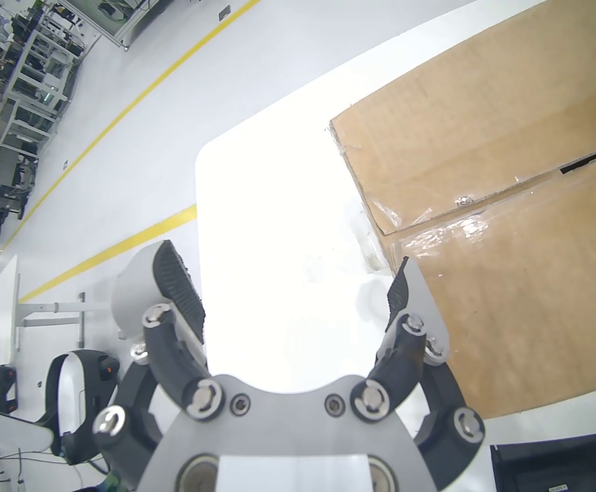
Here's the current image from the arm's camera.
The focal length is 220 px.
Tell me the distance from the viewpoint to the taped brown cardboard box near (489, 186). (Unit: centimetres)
Approximately 13.3 cm.
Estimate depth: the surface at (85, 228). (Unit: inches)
Roughly 82.5 in from the viewpoint.
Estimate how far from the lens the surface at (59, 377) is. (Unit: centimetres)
I'd estimate 131.0 cm.
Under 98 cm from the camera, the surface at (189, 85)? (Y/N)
N
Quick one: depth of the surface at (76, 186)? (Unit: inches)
93.8 in or so.
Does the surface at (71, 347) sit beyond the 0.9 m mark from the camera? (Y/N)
Y
